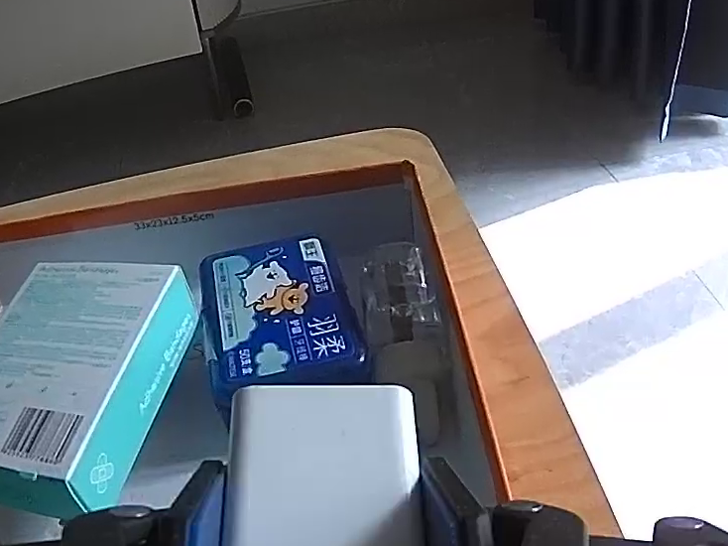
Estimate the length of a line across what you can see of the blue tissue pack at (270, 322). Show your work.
Actual size ≈ 5.6 cm
Opposite edges: (205, 342), (349, 300)
Size in pixels = √((349 − 205)² + (342 − 300)²) = 150 px
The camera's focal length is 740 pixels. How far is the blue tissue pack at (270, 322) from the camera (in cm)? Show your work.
Distance from the camera = focal length × actual size / size in pixels = 740 × 5.6 / 150 = 27.6 cm
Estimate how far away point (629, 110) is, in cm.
117.7
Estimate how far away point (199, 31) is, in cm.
113.3
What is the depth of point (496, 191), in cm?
104.7
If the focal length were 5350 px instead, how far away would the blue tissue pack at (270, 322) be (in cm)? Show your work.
Distance from the camera = focal length × actual size / size in pixels = 5350 × 5.6 / 150 = 199.7 cm
